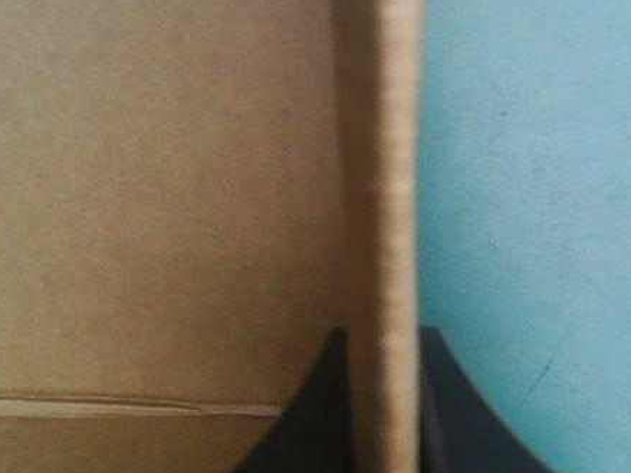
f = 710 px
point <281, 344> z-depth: 18.3 centimeters
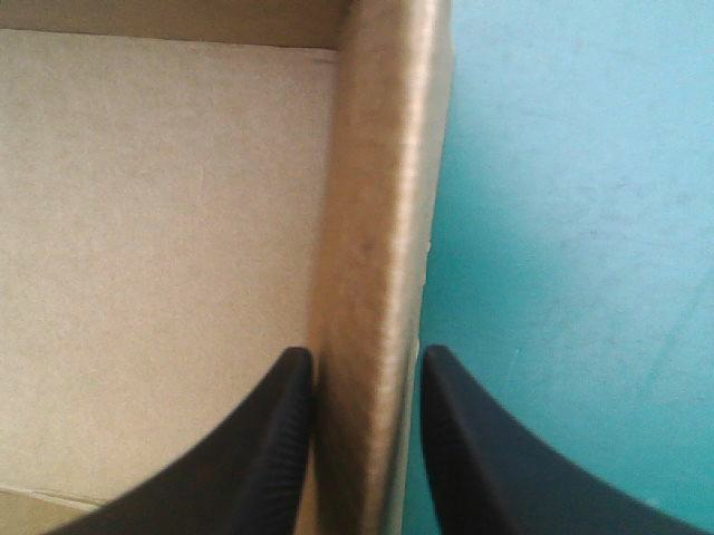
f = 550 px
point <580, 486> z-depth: 7.0 centimeters
